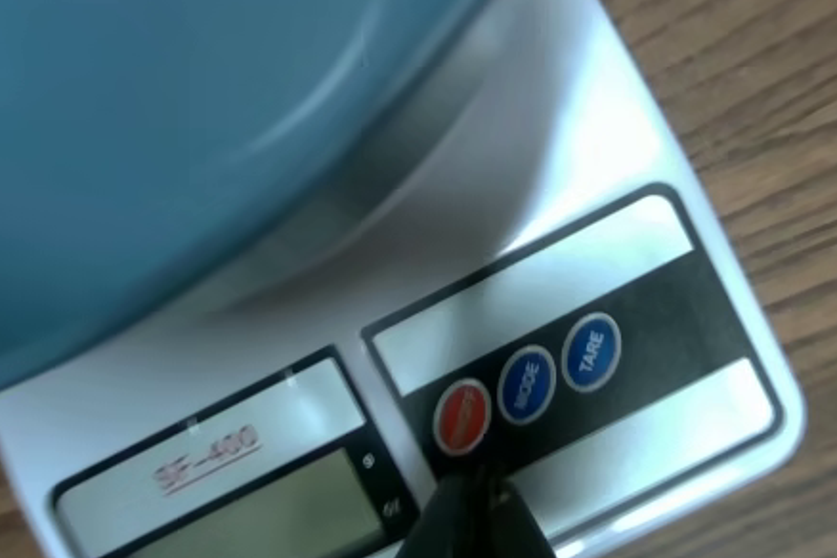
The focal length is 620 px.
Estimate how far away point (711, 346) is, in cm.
12.2
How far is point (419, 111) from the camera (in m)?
0.12
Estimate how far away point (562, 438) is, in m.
0.12
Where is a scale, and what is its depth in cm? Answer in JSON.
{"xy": [524, 327], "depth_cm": 12.3}
